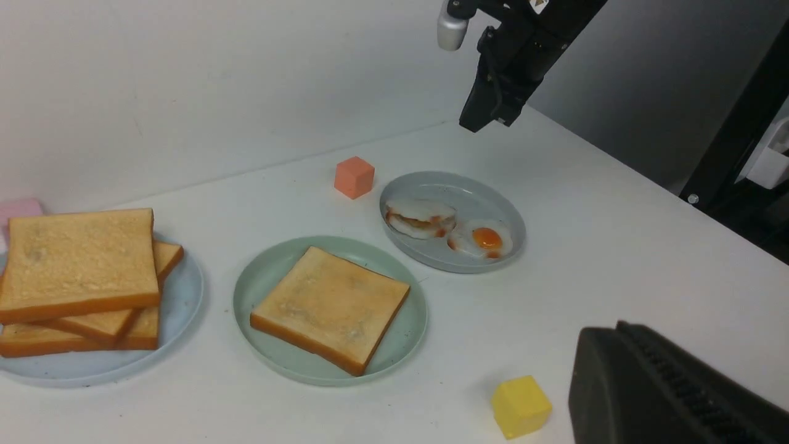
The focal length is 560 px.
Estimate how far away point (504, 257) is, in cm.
67.2
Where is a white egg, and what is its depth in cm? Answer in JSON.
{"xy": [481, 236], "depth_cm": 69.4}
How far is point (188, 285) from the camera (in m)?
0.550
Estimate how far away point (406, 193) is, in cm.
74.5
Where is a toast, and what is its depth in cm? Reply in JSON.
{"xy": [330, 307], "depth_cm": 54.7}
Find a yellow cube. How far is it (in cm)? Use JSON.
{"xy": [519, 401], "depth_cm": 47.9}
